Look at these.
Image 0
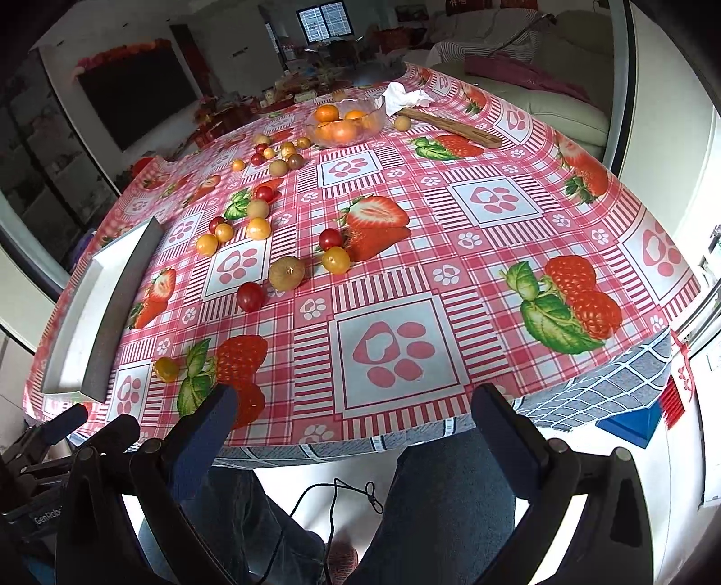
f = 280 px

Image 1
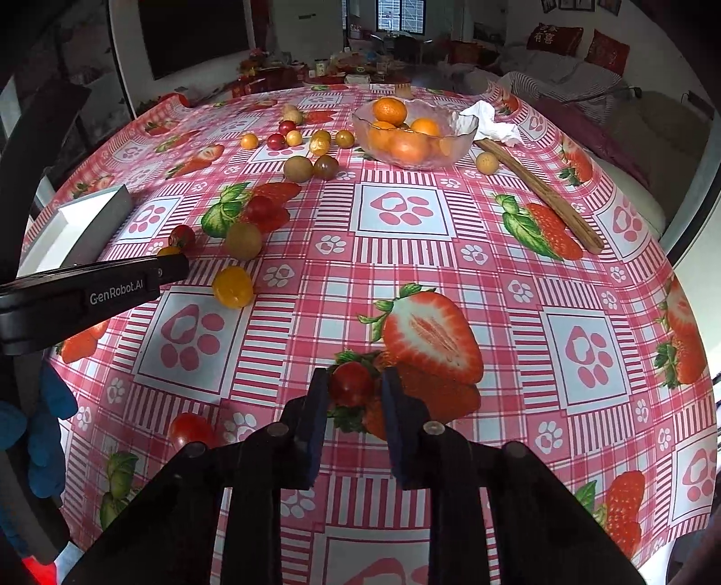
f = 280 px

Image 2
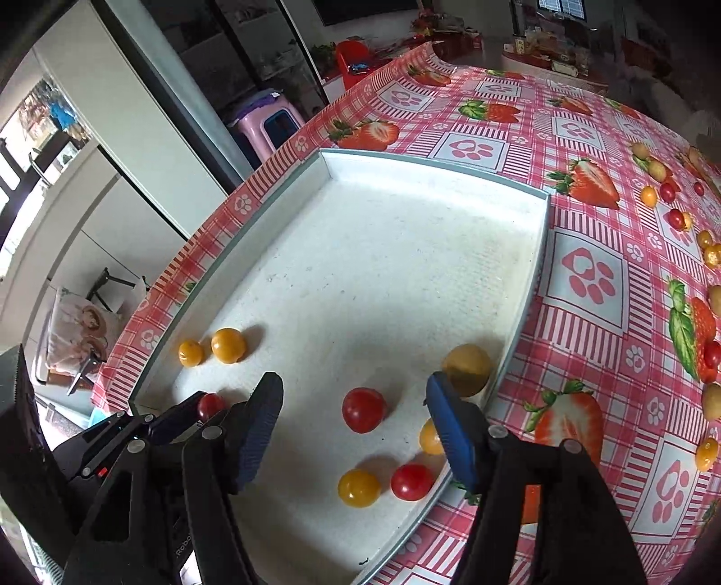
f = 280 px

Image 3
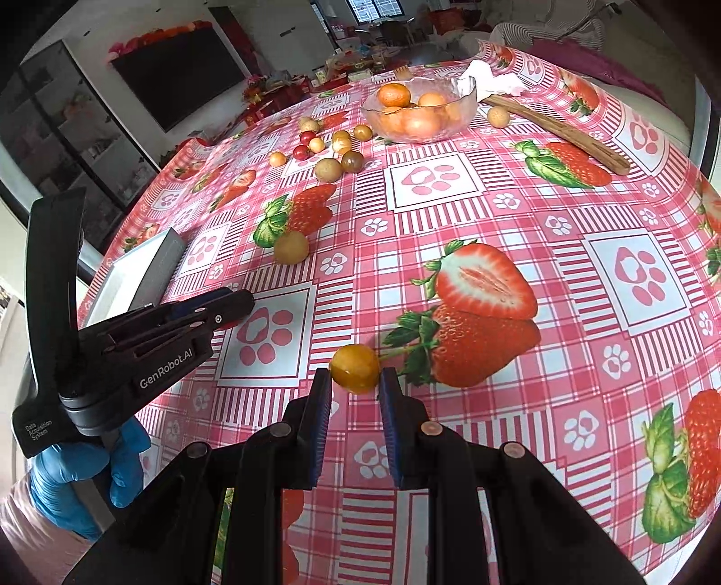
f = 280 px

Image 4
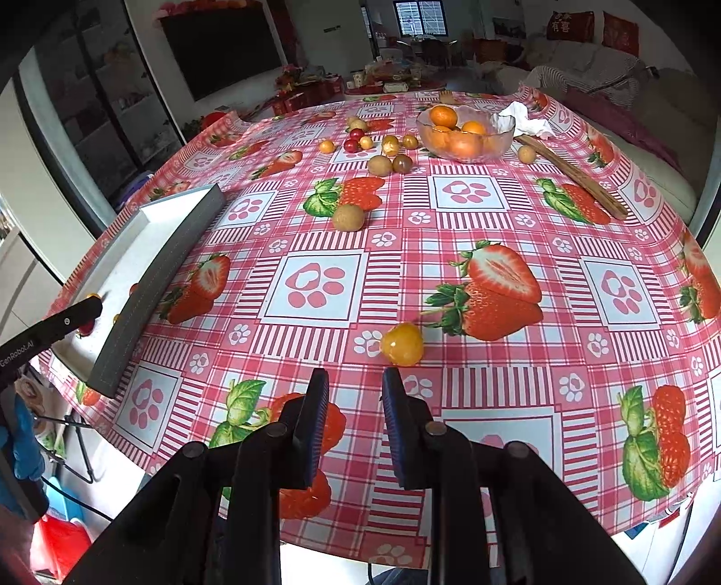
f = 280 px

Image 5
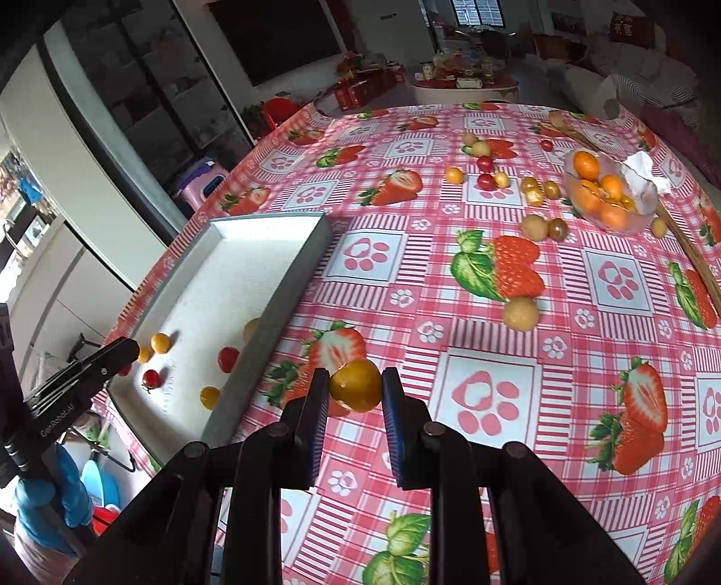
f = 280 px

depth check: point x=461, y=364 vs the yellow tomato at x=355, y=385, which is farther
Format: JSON {"answer": "point x=461, y=364"}
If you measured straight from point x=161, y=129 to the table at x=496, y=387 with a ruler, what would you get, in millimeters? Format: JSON {"answer_mm": 1960}
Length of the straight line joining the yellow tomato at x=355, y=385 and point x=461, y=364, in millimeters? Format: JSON {"answer_mm": 102}
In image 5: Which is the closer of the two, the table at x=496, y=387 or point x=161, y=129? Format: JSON {"answer": "table at x=496, y=387"}
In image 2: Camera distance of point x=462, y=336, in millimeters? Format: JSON {"answer_mm": 149}
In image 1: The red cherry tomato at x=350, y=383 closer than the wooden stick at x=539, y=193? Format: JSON {"answer": true}
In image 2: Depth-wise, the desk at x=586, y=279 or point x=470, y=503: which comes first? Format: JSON {"answer": "point x=470, y=503"}
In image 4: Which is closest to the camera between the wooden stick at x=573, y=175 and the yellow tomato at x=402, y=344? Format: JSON {"answer": "yellow tomato"}
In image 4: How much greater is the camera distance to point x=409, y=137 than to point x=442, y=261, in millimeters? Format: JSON {"answer_mm": 109}
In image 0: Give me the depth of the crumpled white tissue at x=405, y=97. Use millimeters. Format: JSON {"answer_mm": 363}
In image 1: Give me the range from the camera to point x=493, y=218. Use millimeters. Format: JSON {"answer_mm": 197}
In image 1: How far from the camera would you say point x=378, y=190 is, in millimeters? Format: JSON {"answer_mm": 217}
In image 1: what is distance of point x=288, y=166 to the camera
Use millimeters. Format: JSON {"answer_mm": 213}
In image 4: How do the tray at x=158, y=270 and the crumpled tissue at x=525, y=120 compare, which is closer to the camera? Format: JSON {"answer": "tray"}
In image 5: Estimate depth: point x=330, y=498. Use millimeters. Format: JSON {"answer_mm": 152}
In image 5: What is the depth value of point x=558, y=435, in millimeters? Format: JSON {"answer_mm": 127}
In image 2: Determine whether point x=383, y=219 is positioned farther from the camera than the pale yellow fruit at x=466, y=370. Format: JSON {"answer": true}
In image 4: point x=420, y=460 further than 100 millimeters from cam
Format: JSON {"answer": false}
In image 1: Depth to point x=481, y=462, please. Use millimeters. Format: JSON {"answer_mm": 66}
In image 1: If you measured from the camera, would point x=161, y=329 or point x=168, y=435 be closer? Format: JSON {"answer": "point x=168, y=435"}
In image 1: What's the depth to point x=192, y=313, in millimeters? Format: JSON {"answer_mm": 153}
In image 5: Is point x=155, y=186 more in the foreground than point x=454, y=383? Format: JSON {"answer": false}
